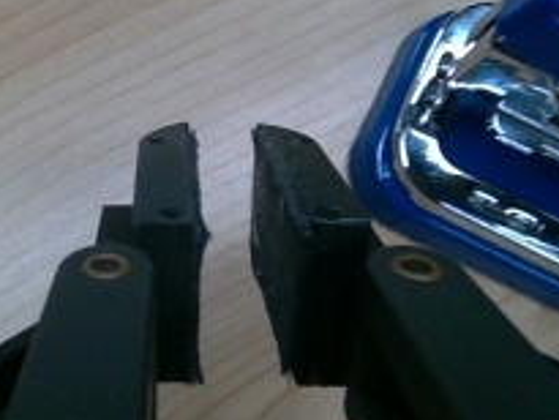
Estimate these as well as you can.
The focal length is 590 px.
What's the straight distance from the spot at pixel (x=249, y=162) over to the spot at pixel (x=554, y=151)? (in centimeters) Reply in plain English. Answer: Taking depth into account, the spot at pixel (x=249, y=162) and the spot at pixel (x=554, y=151) are 6.5 cm apart.
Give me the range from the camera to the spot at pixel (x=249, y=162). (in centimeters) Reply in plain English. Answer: The camera sees the spot at pixel (x=249, y=162) at a depth of 14.0 cm.
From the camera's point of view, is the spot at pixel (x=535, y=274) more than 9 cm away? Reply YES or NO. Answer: YES
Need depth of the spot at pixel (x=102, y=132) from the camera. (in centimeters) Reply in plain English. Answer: The distance between the lens and the spot at pixel (x=102, y=132) is 13.6 cm.
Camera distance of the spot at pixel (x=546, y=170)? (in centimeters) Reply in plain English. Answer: The spot at pixel (x=546, y=170) is at a depth of 14.5 cm.
